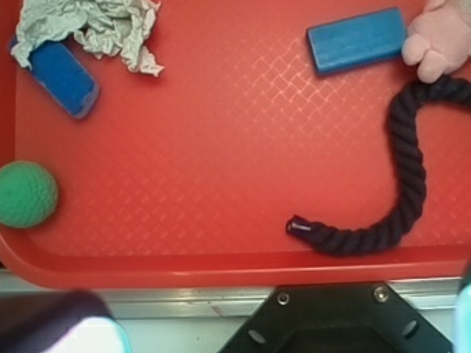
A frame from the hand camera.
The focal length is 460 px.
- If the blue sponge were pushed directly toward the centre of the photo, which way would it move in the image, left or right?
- right
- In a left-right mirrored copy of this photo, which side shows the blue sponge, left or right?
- right
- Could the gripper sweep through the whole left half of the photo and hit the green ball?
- yes
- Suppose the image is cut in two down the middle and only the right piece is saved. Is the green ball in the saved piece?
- no
